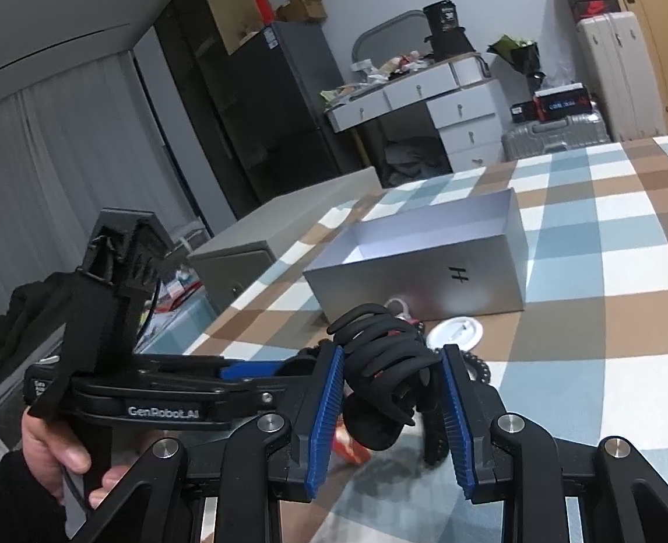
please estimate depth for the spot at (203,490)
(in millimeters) 68mm
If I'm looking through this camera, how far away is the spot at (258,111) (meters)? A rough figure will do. 2.27m
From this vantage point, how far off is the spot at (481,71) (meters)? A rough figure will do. 1.51m
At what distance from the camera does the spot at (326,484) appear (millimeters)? 185mm
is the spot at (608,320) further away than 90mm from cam yes
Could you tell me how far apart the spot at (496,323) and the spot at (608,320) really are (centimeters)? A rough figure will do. 8cm
